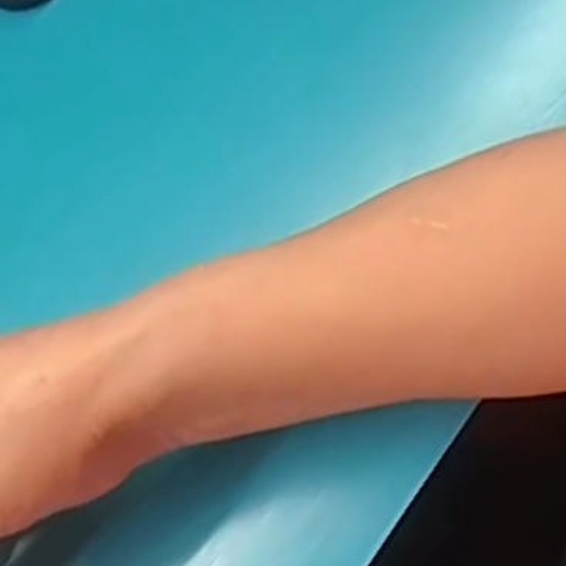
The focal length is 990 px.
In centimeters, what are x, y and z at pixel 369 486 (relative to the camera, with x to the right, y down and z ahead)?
(3.0, 7.0, 34.5)

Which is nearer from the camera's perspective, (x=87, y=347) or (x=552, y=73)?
(x=87, y=347)

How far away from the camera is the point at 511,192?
29.7cm

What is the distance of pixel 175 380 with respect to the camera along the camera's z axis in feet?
0.946

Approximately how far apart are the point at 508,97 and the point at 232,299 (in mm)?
191

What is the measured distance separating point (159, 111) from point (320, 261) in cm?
18.9

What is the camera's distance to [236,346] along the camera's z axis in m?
0.293

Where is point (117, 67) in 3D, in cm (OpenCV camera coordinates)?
(-7.7, -10.1, 47.0)

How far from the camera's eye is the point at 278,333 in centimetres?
29.5

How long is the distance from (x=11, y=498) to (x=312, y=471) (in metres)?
0.110

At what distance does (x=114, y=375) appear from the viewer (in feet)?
0.928

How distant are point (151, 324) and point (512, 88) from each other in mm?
216

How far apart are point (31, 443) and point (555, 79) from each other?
264 millimetres

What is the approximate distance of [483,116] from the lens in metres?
0.424

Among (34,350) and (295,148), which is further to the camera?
(295,148)

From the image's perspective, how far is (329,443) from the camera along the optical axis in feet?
1.155

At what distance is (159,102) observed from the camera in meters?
0.460

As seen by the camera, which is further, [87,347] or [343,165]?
[343,165]

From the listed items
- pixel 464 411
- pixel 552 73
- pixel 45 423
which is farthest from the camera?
pixel 552 73

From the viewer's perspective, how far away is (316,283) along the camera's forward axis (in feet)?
0.972

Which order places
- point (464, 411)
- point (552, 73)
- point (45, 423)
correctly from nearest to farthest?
point (45, 423) < point (464, 411) < point (552, 73)

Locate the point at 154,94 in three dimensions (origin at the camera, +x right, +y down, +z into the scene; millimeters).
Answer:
(-59, -87, 463)

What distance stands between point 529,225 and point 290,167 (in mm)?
169
